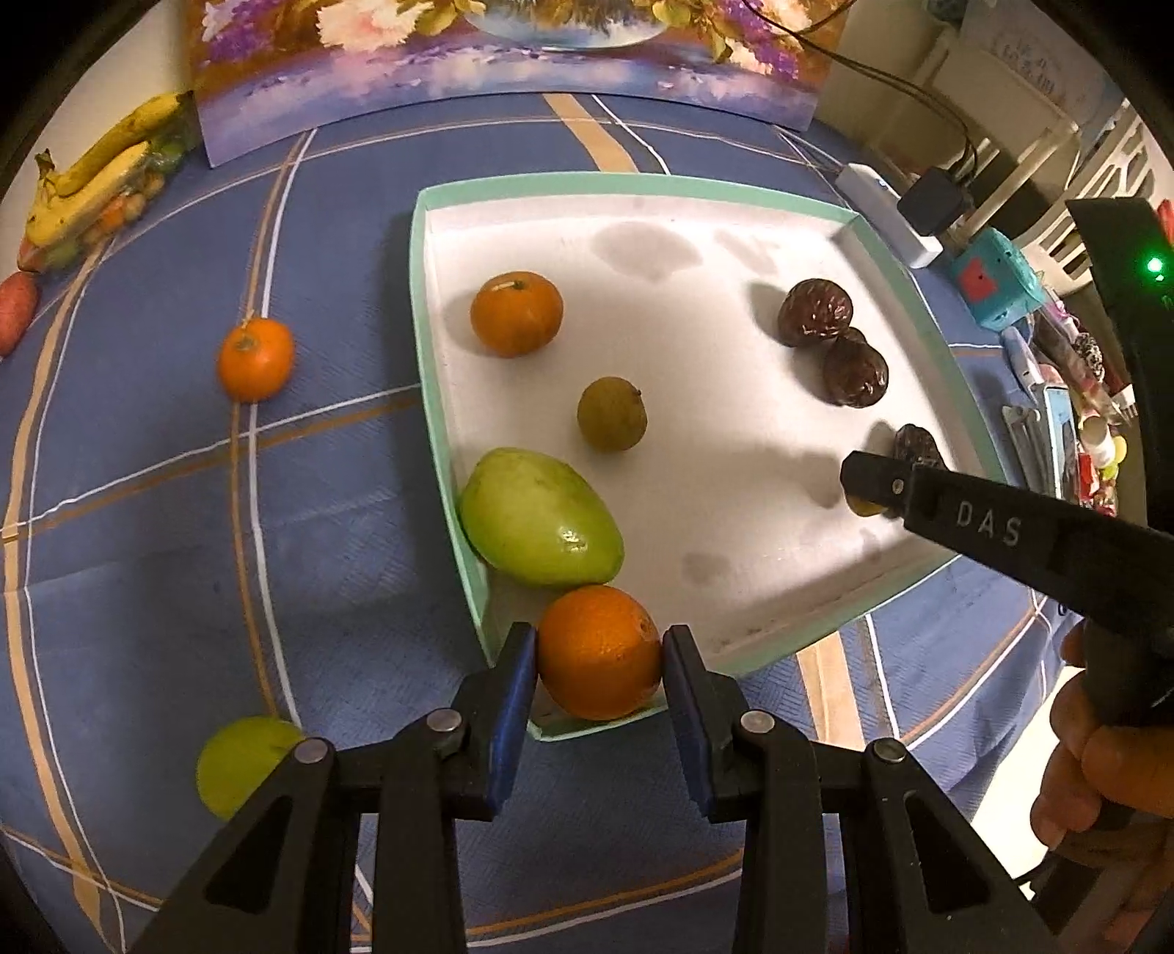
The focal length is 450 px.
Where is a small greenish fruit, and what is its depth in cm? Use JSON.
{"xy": [611, 414], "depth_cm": 14.9}
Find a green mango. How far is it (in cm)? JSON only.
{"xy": [541, 518], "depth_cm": 12.1}
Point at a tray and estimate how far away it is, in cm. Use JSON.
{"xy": [434, 368], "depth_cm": 14.5}
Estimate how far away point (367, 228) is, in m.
0.177
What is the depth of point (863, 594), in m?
0.171
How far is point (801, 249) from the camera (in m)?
0.235
